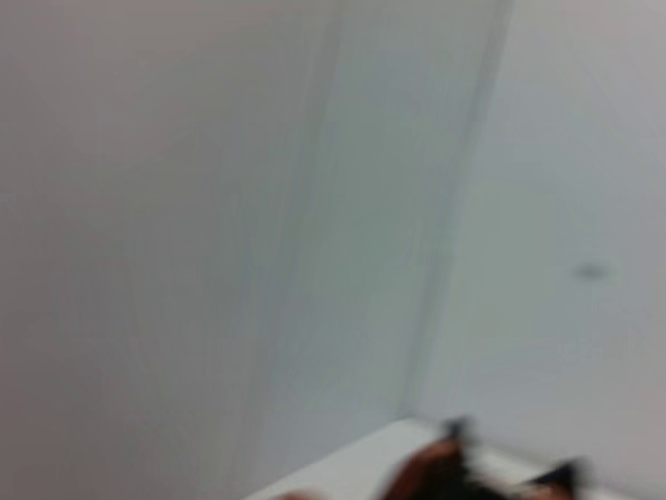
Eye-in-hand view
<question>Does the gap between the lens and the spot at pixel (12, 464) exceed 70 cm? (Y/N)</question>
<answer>N</answer>
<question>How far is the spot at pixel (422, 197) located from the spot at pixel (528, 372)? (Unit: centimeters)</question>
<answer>about 29.8 cm</answer>
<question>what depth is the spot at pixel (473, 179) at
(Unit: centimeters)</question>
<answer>about 99.2 cm</answer>
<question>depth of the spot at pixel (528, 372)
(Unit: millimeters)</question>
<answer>about 960 mm</answer>
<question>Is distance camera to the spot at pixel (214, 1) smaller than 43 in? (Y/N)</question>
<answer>Y</answer>
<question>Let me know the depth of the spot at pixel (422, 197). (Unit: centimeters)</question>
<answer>about 87.3 cm</answer>
